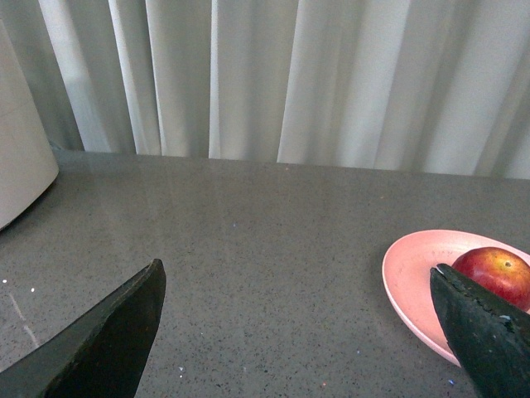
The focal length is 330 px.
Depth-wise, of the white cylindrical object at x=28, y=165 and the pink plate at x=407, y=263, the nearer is the pink plate.
